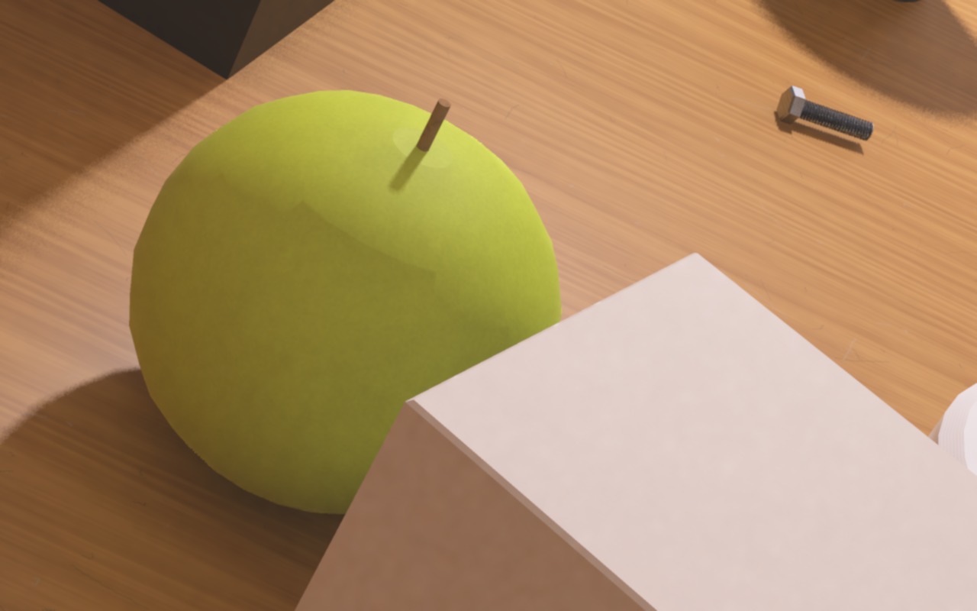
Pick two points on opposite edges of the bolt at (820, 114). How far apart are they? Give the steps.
Physical size ≈ 3.0 cm
Edges: (779, 101), (872, 132)
Size in pixels = √((872 - 779)² + (132 - 101)²) = 98 px
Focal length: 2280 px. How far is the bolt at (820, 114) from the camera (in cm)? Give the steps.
Depth = focal length · physical size / size in pixels = 2280 · 3.0 / 98 = 69.8 cm
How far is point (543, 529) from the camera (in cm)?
33.5
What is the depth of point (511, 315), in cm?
40.7
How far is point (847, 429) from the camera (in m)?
0.388
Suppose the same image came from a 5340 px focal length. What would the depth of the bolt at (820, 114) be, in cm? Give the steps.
Depth = focal length · physical size / size in pixels = 5340 · 3.0 / 98 = 163.5 cm
